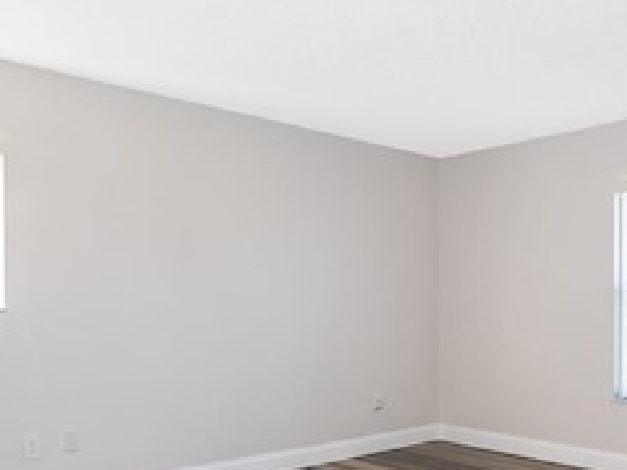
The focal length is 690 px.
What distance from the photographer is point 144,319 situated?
14.3 feet

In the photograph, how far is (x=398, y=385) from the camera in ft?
18.6

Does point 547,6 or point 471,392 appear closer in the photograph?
point 547,6

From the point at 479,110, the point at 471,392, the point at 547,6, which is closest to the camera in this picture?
the point at 547,6

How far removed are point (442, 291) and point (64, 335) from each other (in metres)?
3.26

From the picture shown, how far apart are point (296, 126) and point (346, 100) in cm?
78

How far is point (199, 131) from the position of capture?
472 centimetres

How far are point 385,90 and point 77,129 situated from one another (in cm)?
183

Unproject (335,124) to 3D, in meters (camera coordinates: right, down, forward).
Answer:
(0.19, -0.79, 5.16)

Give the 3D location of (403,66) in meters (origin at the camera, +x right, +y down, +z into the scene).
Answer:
(0.52, -0.91, 3.86)

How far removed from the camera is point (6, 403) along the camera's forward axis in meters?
3.82

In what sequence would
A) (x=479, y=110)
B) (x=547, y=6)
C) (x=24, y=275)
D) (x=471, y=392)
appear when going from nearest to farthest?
(x=547, y=6), (x=24, y=275), (x=479, y=110), (x=471, y=392)

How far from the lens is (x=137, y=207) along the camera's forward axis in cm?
439

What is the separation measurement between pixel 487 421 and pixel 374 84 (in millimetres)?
2990

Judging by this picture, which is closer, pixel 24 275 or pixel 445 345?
pixel 24 275

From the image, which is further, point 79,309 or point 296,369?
point 296,369

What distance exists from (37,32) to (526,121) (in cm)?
314

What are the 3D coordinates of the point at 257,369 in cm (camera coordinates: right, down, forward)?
(-38, 98, 484)

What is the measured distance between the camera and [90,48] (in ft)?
12.4

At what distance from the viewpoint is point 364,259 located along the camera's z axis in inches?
218

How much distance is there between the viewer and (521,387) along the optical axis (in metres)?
5.27

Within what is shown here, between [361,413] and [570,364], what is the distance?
66.4 inches

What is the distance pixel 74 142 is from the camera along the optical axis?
4194mm
